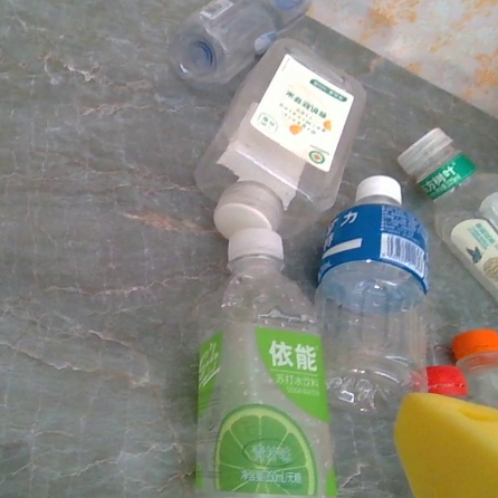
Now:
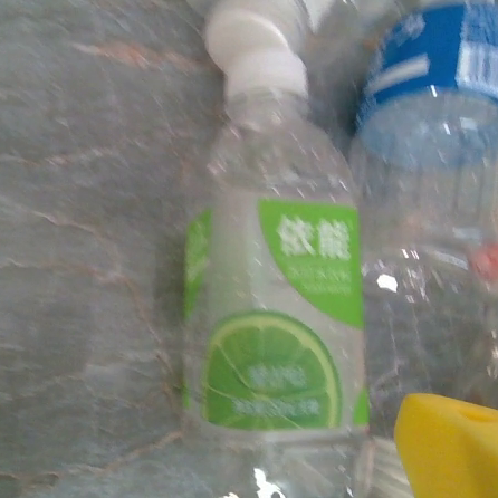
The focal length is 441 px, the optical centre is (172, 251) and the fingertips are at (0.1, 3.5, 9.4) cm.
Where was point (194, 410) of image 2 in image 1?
[207, 485]
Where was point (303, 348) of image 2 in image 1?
[288, 433]
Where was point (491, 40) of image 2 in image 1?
[399, 231]
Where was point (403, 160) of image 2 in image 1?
[350, 305]
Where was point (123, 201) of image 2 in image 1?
[152, 325]
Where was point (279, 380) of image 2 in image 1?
[273, 456]
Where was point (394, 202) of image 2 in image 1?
[346, 334]
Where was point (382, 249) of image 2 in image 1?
[340, 368]
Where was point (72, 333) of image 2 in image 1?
[110, 425]
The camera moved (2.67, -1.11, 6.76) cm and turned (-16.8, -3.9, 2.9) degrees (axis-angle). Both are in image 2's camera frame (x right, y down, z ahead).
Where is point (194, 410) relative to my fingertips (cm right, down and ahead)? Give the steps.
In image 1: (207, 485)
Lens distortion: small
Without the rotation = (207, 485) rotated by (16.8, 3.9, -2.9) degrees = (240, 337)
Shift in y = 337 - 410 = -73 px
Pixels from centre = 337 - 251 = 86 px
Depth = (focal length * move down - pixels from centre * move ahead) / shift = (441 * (-1.11) - 86 * 6.76) / (-73) = (-489.51 - 581.36) / (-73) = -1070.87 / (-73) = 14.7 cm
Right of the camera = (x - centre x) * depth / focal length = (194 - 172) * 14.7 / 441 = 0.7 cm
Down from the camera = (y - centre y) * depth / focal length = (410 - 251) * 14.7 / 441 = 5.3 cm
From the fingertips = (right, down, depth) - fingertips = (0.7, 5.3, 14.7) - (0.1, 3.5, 9.4) = (0.6, 1.8, 5.3) cm
Is that point where the fingertips would close? no
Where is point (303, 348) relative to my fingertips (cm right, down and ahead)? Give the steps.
In image 1: (288, 433)
Lens distortion: small
Without the rotation = (288, 433) rotated by (16.8, 3.9, -2.9) degrees = (317, 290)
Shift in y = 290 - 348 = -58 px
Pixels from centre = 290 - 251 = 39 px
Depth = (focal length * move down - pixels from centre * move ahead) / shift = (441 * (-1.11) - 39 * 6.76) / (-58) = (-489.51 - 263.64) / (-58) = -753.15 / (-58) = 13.0 cm
Right of the camera = (x - centre x) * depth / focal length = (303 - 172) * 13.0 / 441 = 3.9 cm
Down from the camera = (y - centre y) * depth / focal length = (348 - 251) * 13.0 / 441 = 2.9 cm
From the fingertips = (right, down, depth) - fingertips = (3.9, 2.9, 13.0) - (0.1, 3.5, 9.4) = (3.8, -0.6, 3.6) cm
Is that point where the fingertips would close? no
